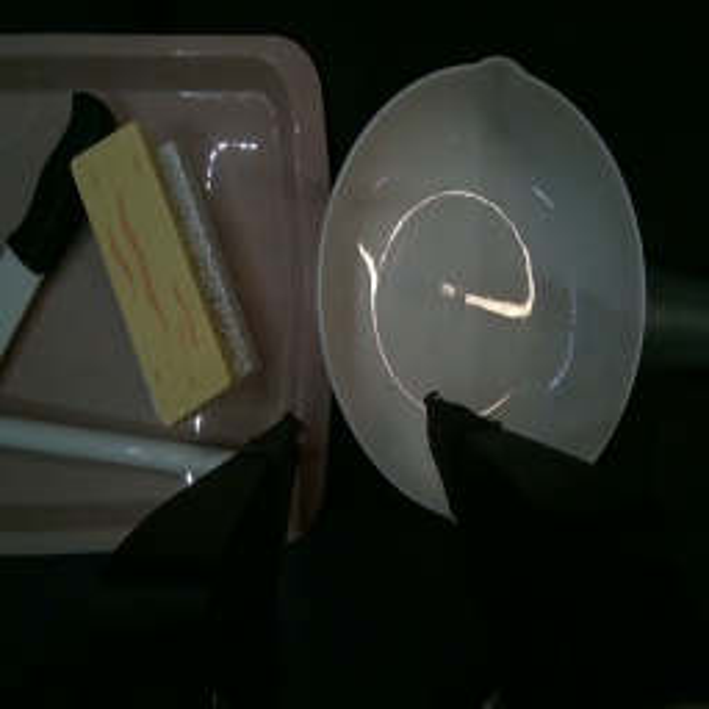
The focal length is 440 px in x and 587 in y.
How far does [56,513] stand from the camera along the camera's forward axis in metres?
0.179

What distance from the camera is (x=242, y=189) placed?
186 mm

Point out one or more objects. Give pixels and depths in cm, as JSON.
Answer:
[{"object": "pan", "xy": [486, 278], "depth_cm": 18.3}]

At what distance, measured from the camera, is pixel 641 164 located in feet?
0.629

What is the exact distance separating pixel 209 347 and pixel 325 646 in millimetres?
107

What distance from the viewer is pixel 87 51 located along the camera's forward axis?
17.5 cm

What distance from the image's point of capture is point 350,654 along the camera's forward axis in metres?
0.184

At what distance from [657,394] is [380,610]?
0.140 metres

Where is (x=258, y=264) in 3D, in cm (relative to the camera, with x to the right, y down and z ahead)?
(-4.1, -3.0, 18.6)

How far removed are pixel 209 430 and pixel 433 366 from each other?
0.097 m

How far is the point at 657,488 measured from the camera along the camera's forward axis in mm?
187

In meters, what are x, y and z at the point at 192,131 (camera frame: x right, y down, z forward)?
(-0.070, -0.073, 0.186)

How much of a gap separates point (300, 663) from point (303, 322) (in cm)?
10.9

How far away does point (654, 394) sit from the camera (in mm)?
189

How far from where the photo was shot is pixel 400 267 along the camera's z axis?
7.19 inches
